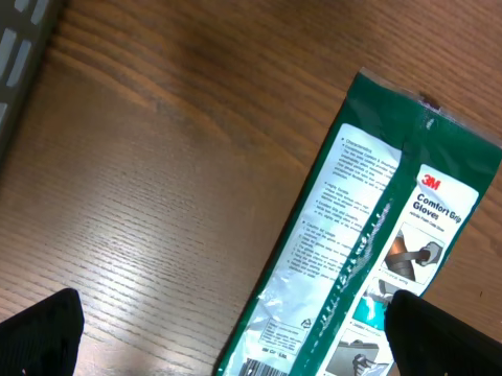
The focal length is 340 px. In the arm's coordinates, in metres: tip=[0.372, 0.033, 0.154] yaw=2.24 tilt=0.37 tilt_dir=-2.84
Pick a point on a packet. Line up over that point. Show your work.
Packet: at (402, 173)
Going straight down, the gripper lands at: (199, 209)
Offset right in the picture ~ 0.153 m
Offset up in the picture ~ 0.029 m
Picture right, in the arm's axes = (cos(yaw), sin(yaw)) = (cos(2.24), sin(2.24)) = (-0.620, 0.784)
Picture up, in the arm's axes = (-sin(yaw), cos(yaw)) = (-0.784, -0.620)
Move = offset right * picture right + offset up * picture up = 0.153 * (-0.620, 0.784) + 0.029 * (-0.784, -0.620) = (-0.118, 0.102) m
New position = tip + move = (0.372, 0.033) + (-0.118, 0.102) = (0.254, 0.135) m
Length of the move = sqrt((-0.118)**2 + 0.102**2) = 0.156 m
Already lined up (within 0.02 m)? 0.156 >= 0.02, so no
